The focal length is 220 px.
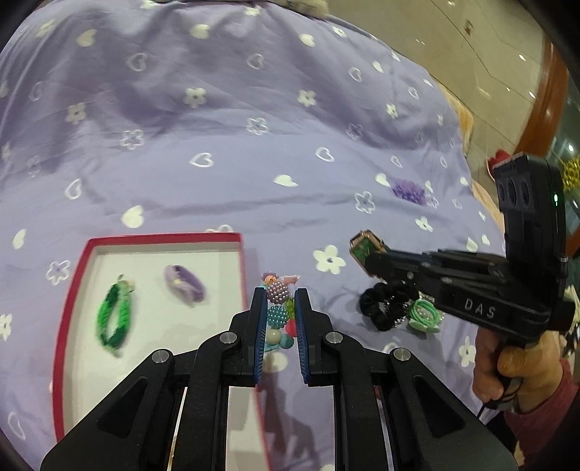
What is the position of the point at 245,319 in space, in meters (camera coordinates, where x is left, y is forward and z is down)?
(0.015, 0.092, 0.035)

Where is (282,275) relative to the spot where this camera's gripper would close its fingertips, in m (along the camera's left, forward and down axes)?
(-0.003, 0.132, 0.008)

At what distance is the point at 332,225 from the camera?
32.0 centimetres

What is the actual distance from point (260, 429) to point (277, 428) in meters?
0.016

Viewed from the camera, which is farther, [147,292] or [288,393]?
[147,292]

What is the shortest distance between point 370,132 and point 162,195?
0.494 m

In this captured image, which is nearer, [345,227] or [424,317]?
[424,317]

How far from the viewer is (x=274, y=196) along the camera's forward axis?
33.2 cm

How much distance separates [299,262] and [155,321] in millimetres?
181

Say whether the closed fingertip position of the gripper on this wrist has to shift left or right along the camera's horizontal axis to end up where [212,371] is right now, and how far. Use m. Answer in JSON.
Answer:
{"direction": "left", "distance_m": 0.021}

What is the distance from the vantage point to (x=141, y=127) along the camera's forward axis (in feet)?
1.027

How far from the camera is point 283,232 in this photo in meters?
0.299

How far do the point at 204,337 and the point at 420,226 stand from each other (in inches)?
16.06

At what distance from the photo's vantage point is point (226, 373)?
65mm

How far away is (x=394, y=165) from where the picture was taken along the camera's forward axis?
20.03 inches

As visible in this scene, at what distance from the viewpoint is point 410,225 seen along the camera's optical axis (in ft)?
1.193

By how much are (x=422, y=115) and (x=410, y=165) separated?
176mm

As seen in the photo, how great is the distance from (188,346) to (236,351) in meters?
0.148

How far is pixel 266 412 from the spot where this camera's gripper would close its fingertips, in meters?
0.121

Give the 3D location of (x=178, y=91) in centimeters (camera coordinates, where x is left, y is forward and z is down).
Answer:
(18.5, 31.5, -27.0)

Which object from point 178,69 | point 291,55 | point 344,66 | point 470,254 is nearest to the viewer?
point 470,254

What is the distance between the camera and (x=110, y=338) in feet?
0.532

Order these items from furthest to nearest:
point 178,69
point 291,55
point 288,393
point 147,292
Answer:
1. point 291,55
2. point 178,69
3. point 147,292
4. point 288,393

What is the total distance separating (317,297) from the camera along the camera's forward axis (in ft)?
0.810

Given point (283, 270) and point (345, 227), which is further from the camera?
point (345, 227)

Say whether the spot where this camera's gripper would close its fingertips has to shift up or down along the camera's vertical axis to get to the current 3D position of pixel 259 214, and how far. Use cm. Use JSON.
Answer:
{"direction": "up", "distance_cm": 6.9}

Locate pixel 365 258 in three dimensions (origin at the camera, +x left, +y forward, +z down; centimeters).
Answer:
(-7.1, 17.6, 1.7)
